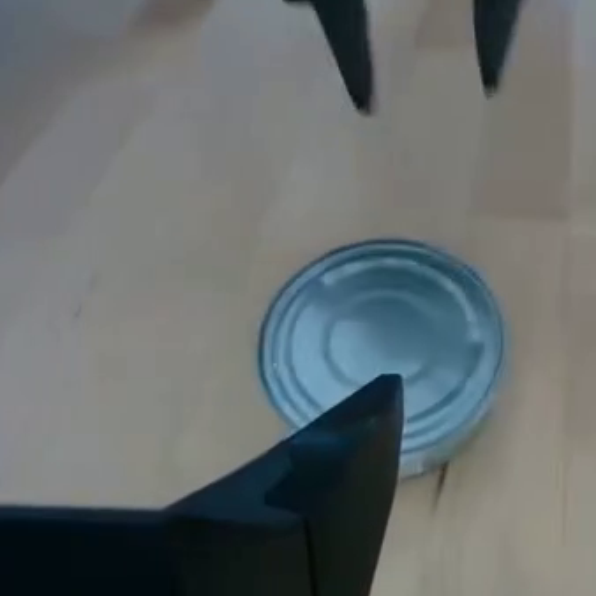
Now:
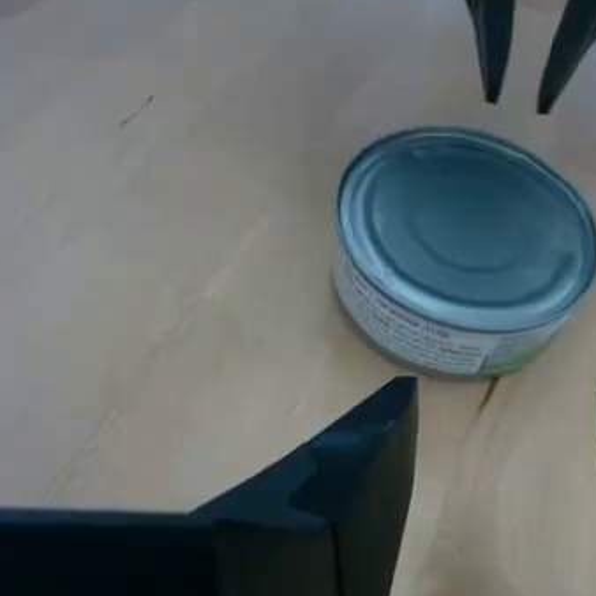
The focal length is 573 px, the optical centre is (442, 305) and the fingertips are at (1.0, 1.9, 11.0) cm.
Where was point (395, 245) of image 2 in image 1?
[314, 383]
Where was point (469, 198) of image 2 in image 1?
[379, 312]
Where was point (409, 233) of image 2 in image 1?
[327, 367]
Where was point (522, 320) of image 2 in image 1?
[445, 425]
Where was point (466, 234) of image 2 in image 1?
[380, 351]
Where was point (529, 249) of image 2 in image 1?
[439, 350]
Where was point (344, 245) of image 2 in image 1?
[270, 396]
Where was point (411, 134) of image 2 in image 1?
[321, 261]
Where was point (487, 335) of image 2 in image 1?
[416, 452]
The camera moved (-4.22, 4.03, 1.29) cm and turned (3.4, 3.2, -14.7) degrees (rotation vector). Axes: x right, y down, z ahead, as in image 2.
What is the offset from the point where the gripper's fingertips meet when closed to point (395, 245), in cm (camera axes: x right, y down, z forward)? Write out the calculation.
Match in image 1: (314, 383)
Lens distortion: small
With the camera's turn undone = (314, 383) rotated by (-3.4, -3.2, 14.7) degrees = (259, 379)
Parallax in x = 259 − 395 = -136 px
Pixels from centre = 259 − 442 = -183 px
Depth = (focal length × move right − pixels from centre × move ahead) ÷ parallax = (573 × (-4.22) − (-183) × 1.29) ÷ (-136) = (-2418.06 − (-236.07)) ÷ (-136) = -2181.99 ÷ (-136) = 16.0 cm
Right of the camera = (x − centre x) × depth ÷ focal length = (395 − 442) × 16.0 ÷ 573 = -1.3 cm
Down from the camera = (y − centre y) × depth ÷ focal length = (245 − 305) × 16.0 ÷ 573 = -1.7 cm
Offset = (right, down, depth) − fingertips = (-1.3, -1.7, 16.0) − (1.0, 1.9, 11.0) = (-2.3, -3.6, 5.0) cm
Is that point where the fingertips would close? no
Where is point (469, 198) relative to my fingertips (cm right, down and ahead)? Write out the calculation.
Match in image 1: (379, 312)
Lens distortion: small
With the camera's turn undone = (379, 312) rotated by (-3.4, -3.2, 14.7) degrees = (343, 325)
Parallax in y = 325 − 198 = 127 px
Pixels from centre = 325 − 305 = 20 px
Depth = (focal length × move down − pixels from centre × move ahead) ÷ parallax = (573 × 4.03 − 20 × 1.29) ÷ 127 = (2309.19 − 25.8) ÷ 127 = 2283.39 ÷ 127 = 18.0 cm
Right of the camera = (x − centre x) × depth ÷ focal length = (469 − 442) × 18.0 ÷ 573 = 0.8 cm
Down from the camera = (y − centre y) × depth ÷ focal length = (198 − 305) × 18.0 ÷ 573 = -3.4 cm
Offset = (right, down, depth) − fingertips = (0.8, -3.4, 18.0) − (1.0, 1.9, 11.0) = (-0.2, -5.3, 7.0) cm
Is that point where the fingertips would close? no
